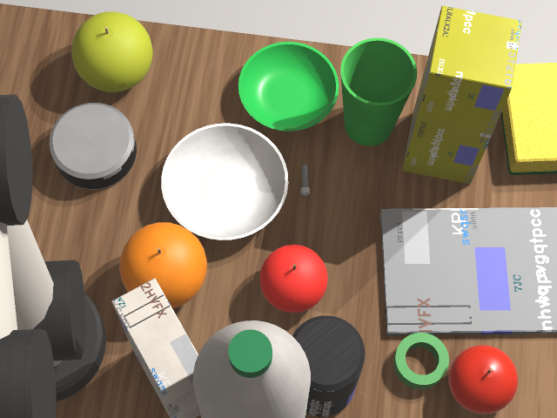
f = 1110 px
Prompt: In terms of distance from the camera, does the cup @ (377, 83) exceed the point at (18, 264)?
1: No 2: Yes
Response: 2

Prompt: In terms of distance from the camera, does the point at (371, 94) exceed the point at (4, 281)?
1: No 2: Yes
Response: 2

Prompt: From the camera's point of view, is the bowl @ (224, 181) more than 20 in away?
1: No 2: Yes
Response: 2

